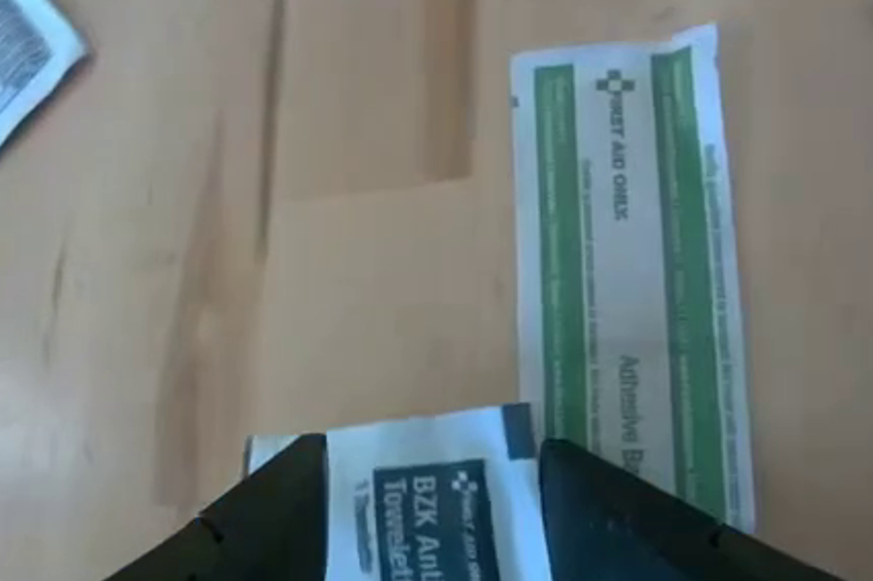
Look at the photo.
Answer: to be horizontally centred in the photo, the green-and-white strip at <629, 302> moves left.
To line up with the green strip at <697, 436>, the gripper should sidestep right.
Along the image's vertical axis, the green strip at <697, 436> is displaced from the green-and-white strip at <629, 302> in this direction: down.
